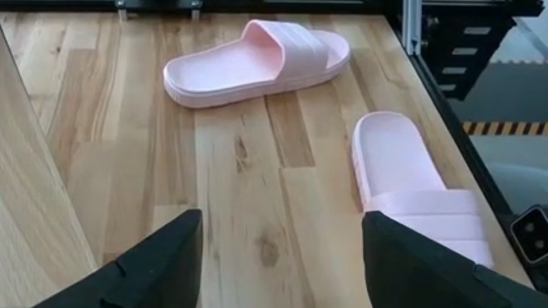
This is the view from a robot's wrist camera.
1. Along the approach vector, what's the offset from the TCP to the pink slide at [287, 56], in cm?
41.2 centimetres.
